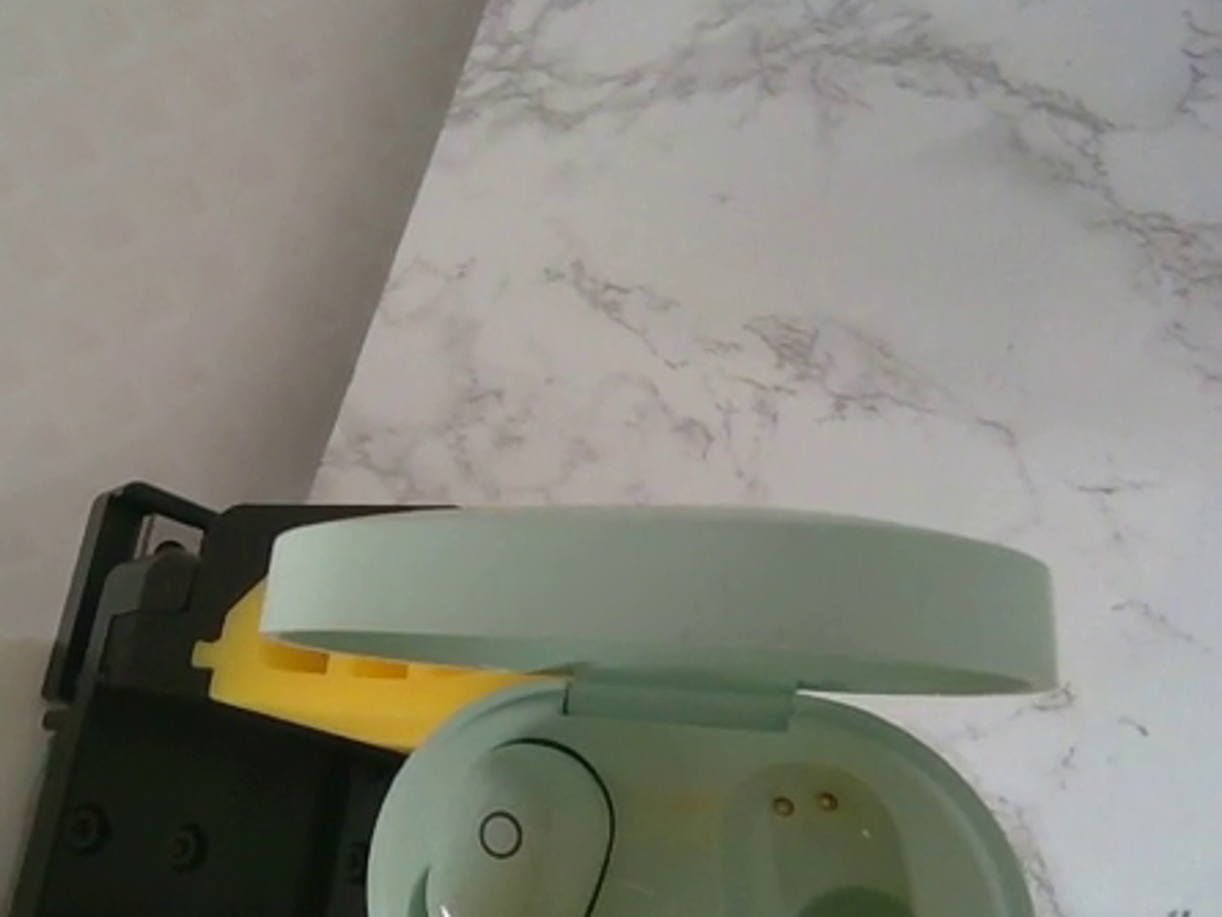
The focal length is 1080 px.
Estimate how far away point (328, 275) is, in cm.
73.0
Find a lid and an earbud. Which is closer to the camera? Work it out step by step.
Lid: pixel (685, 597), depth ≈ 7.0 cm
Earbud: pixel (520, 860), depth ≈ 9.9 cm
Comparison: 7.0 < 9.9
Closer: lid
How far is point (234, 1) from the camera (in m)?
0.630
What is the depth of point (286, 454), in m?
0.759
